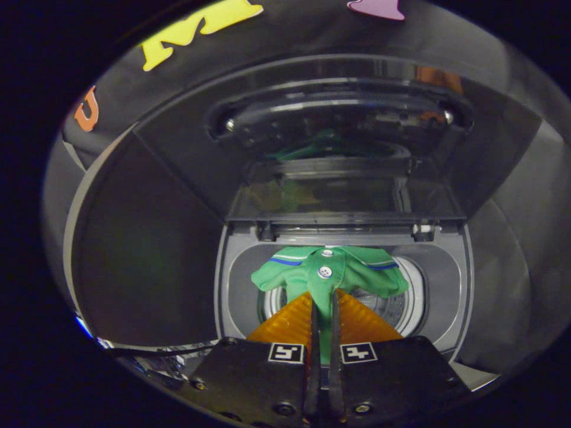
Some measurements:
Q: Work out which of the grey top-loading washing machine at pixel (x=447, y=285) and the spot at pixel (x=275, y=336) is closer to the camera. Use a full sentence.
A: Between the grey top-loading washing machine at pixel (x=447, y=285) and the spot at pixel (x=275, y=336), the lens is nearest to the spot at pixel (x=275, y=336).
